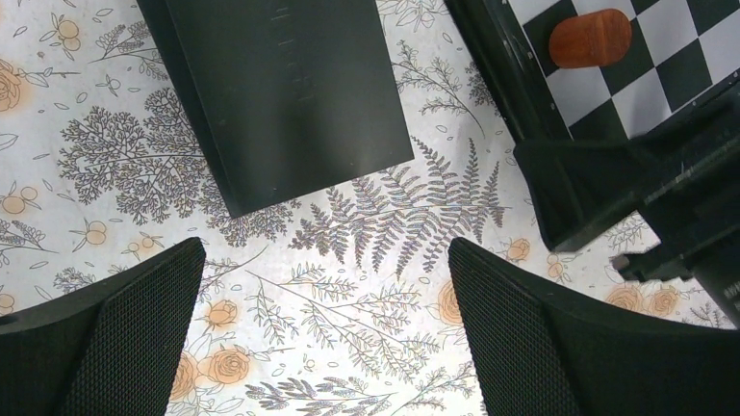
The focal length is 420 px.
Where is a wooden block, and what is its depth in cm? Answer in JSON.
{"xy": [591, 38], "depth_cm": 21.9}
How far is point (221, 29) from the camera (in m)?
0.20
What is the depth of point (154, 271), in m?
0.11
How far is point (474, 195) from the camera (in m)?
0.29
